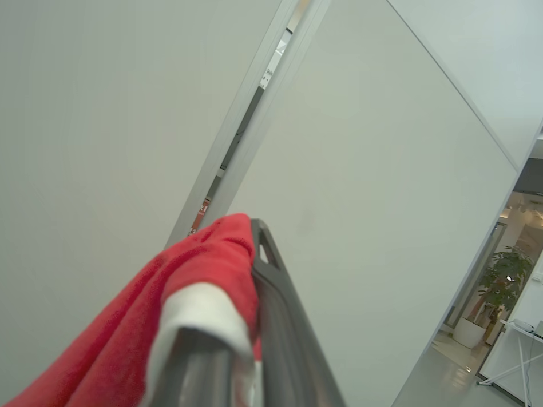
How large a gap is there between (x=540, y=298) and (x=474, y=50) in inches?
128.19

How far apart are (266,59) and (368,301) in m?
0.709

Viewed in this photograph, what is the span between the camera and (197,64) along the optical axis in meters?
0.468

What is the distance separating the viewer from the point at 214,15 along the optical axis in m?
0.459

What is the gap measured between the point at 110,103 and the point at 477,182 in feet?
3.644

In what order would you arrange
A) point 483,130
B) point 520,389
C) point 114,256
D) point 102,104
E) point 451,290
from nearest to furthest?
1. point 102,104
2. point 114,256
3. point 483,130
4. point 451,290
5. point 520,389

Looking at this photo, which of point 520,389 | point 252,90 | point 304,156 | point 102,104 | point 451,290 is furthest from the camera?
point 520,389

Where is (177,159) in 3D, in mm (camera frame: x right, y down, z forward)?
(-171, -80, 494)

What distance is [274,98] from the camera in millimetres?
556

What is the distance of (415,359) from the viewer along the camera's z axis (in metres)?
1.046

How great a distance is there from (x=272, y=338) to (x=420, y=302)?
109.7 centimetres

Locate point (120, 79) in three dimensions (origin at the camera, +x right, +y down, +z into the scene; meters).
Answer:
(-0.237, -0.197, 0.413)

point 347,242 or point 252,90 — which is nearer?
point 252,90

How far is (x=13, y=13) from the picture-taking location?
32.2 centimetres

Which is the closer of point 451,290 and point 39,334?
point 39,334

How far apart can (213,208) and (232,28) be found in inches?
12.98

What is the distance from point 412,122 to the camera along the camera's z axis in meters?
0.771

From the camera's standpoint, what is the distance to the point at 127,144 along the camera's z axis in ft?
1.458

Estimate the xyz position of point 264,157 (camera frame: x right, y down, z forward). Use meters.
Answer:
(-0.016, -0.094, 0.577)

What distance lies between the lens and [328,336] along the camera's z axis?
80.1 cm

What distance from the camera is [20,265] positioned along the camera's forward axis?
402mm

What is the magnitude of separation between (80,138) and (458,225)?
110.9 cm

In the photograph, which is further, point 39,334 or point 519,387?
point 519,387
